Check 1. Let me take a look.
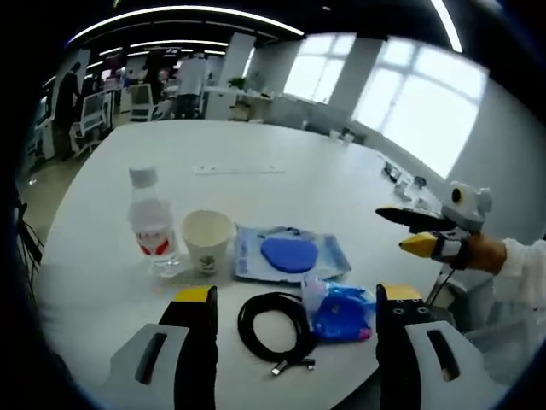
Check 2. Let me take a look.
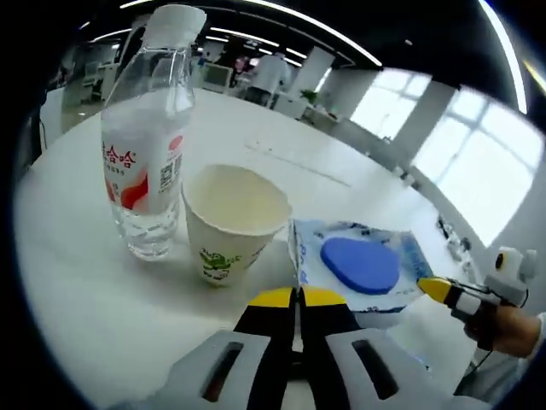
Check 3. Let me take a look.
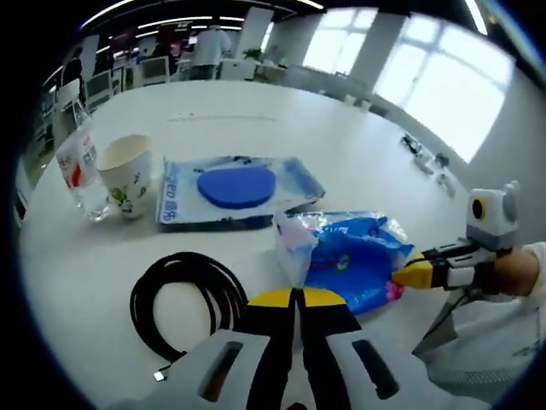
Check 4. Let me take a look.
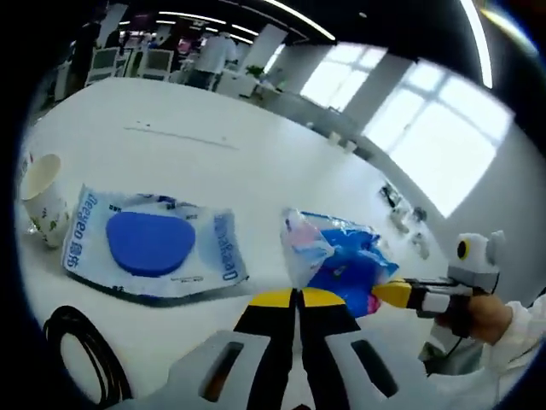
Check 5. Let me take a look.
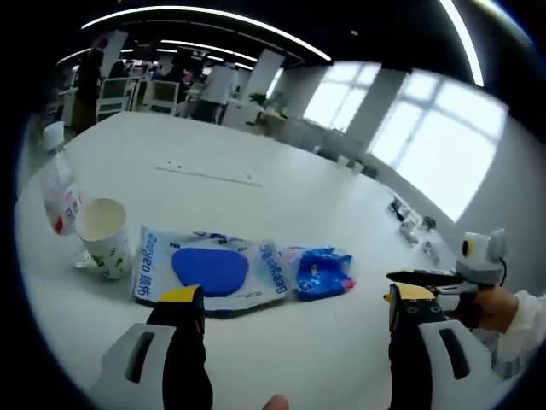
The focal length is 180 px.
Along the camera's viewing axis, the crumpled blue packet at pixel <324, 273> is 0.30 m out.
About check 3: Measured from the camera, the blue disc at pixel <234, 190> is 0.22 m away.
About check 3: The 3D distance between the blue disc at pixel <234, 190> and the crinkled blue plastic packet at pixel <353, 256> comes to 0.16 m.
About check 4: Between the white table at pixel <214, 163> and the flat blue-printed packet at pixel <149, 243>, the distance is 0.21 m.
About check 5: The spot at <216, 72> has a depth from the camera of 1.77 m.
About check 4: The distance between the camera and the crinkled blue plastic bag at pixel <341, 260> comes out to 0.15 m.
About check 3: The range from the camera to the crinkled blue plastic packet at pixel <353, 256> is 0.14 m.
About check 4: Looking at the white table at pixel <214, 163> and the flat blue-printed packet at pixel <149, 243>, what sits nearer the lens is the flat blue-printed packet.
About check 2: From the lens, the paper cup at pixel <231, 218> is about 0.14 m away.
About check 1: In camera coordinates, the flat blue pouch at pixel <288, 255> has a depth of 0.32 m.
